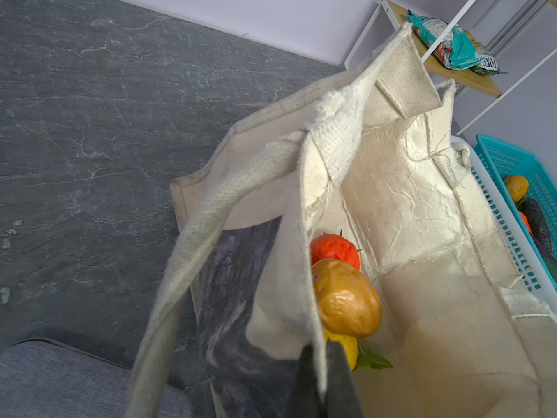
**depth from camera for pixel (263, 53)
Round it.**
About 24 inches

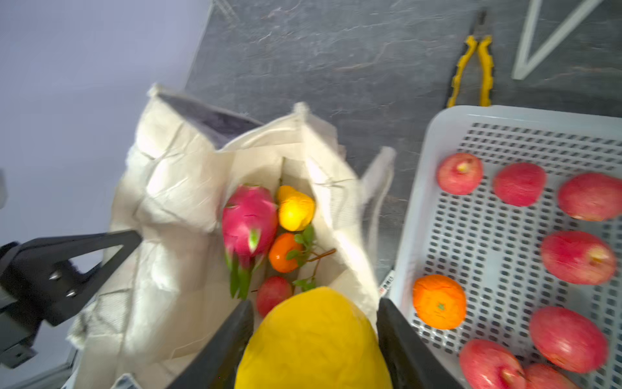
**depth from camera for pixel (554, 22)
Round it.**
About 14 inches

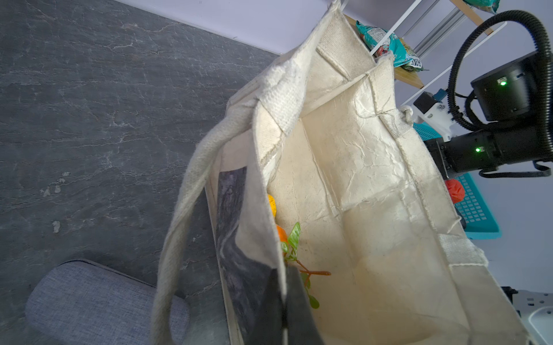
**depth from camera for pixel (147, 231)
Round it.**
About 11 inches

